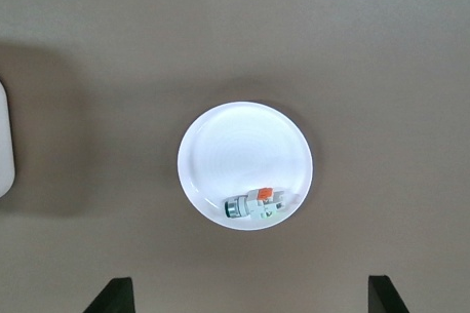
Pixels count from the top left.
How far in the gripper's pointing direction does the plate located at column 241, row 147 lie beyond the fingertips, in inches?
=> 15.1 in.
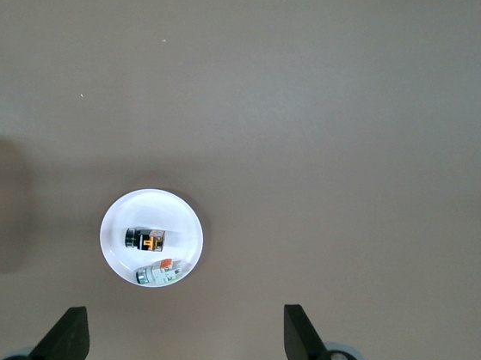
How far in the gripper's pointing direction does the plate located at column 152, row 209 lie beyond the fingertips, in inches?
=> 17.1 in.
